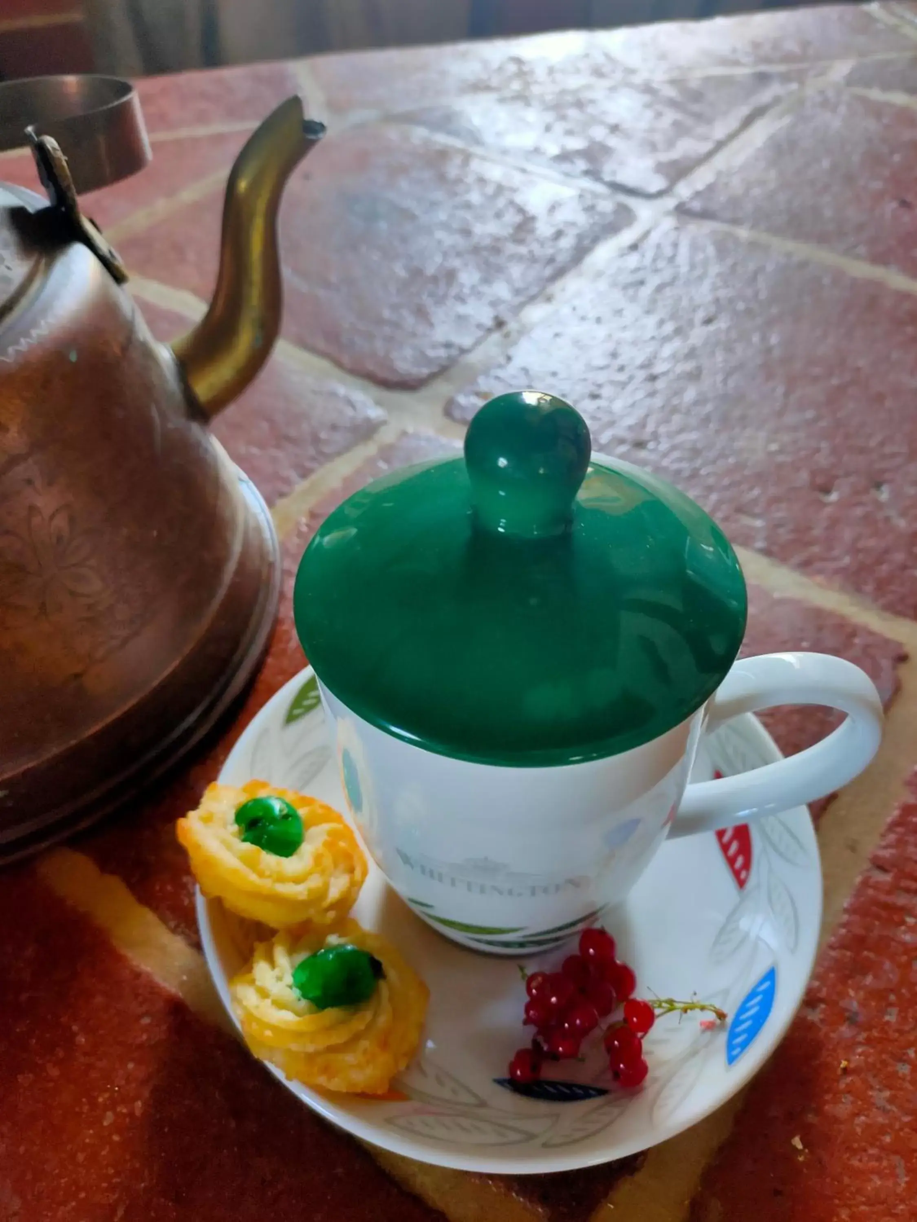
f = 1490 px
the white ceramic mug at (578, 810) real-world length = 11.8 centimeters
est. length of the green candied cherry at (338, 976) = 2.1 centimeters
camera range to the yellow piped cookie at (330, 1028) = 34.2 centimeters
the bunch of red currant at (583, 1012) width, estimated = 3.8 centimeters
